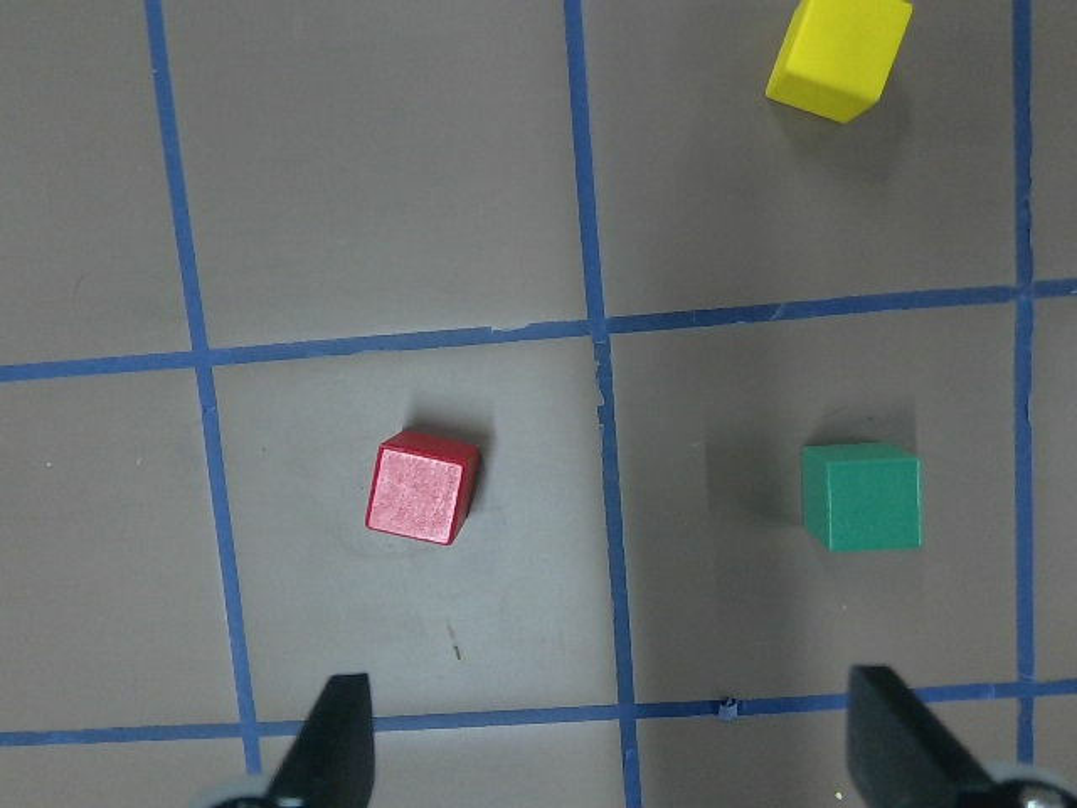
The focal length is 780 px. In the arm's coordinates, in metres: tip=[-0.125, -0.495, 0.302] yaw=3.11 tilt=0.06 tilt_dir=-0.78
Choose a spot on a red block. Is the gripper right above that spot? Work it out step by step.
Red block: at (424, 472)
Where the gripper would land: (589, 464)
Gap right in the image ≈ -0.089 m
Gap up in the image ≈ 0.005 m
Image right, in the arm's axes = (cos(yaw), sin(yaw)) = (cos(3.11), sin(3.11)) = (-1.000, 0.032)
Image up, in the arm's axes = (-sin(yaw), cos(yaw)) = (-0.032, -1.000)
Move = gap right × image right + gap up × image up = -0.089 × (-1.000, 0.032) + 0.005 × (-0.032, -1.000) = (0.089, -0.008) m
Goal = tip + move = (-0.125, -0.495) + (0.089, -0.008) = (-0.036, -0.503) m
Distance to move = √(0.089² + (-0.008)²) = 0.089 m
Lined up (within 0.02 m)? 0.089 ≥ 0.02, so no
